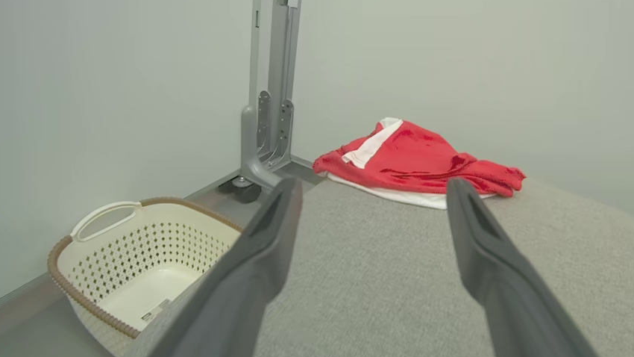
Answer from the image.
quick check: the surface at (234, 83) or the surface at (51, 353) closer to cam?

the surface at (51, 353)

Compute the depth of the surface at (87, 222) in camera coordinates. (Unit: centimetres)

~63.3 cm

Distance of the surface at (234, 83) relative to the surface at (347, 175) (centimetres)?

~47.9 cm

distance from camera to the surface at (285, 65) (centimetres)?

~93.1 cm

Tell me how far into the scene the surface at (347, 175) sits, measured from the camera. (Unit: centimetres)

~44.8 cm

